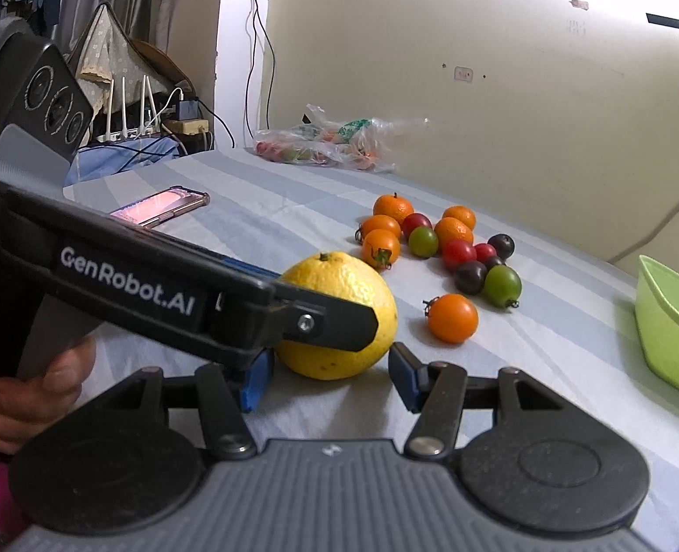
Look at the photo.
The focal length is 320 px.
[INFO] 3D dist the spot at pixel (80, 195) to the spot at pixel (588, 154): 74.9 cm
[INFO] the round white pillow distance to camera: round white pillow not visible
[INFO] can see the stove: false
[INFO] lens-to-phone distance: 31.0 cm
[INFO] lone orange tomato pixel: (452, 318)
